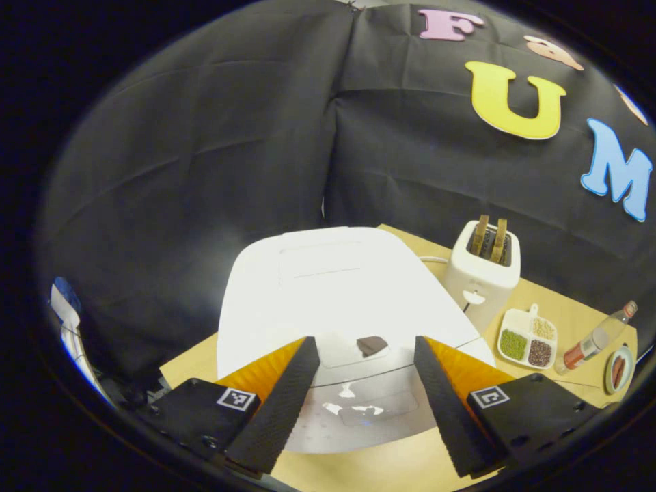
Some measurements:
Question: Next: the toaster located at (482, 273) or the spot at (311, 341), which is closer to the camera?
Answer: spot at (311, 341)

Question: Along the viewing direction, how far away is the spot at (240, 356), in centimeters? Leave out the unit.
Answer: 15.8

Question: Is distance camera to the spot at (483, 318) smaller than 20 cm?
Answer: no

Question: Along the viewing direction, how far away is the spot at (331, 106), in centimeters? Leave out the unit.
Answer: 73.7

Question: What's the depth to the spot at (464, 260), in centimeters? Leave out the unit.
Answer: 32.6

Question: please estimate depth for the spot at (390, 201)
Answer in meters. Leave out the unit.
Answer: 0.780

